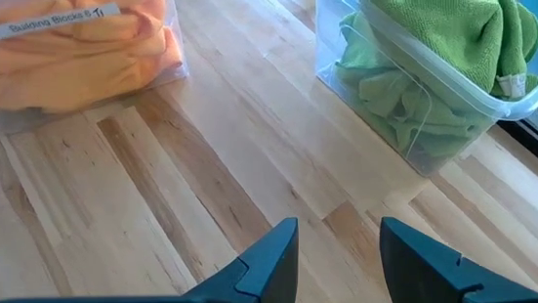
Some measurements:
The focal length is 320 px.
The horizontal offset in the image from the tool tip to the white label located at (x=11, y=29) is 0.27 m to the left.
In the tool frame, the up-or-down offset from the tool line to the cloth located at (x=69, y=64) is 0.05 m up.
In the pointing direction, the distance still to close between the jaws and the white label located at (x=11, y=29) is 0.19 m.
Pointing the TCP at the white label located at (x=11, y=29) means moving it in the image up.
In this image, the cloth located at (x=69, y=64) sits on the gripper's left.
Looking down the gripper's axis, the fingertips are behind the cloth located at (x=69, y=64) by 0.25 m.
